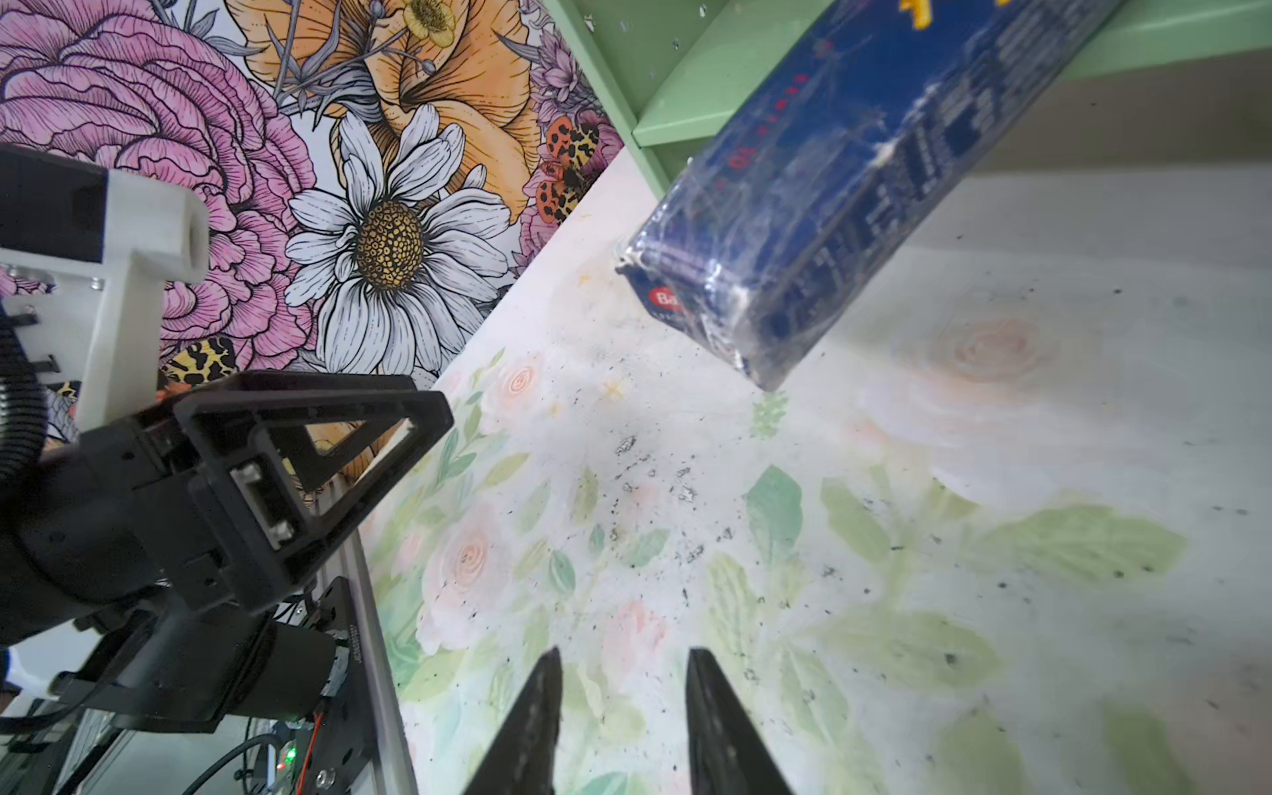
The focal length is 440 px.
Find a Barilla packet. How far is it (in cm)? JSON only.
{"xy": [894, 95], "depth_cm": 10.3}
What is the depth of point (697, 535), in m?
0.254
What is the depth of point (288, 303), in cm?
56.1
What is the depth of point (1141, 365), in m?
0.179
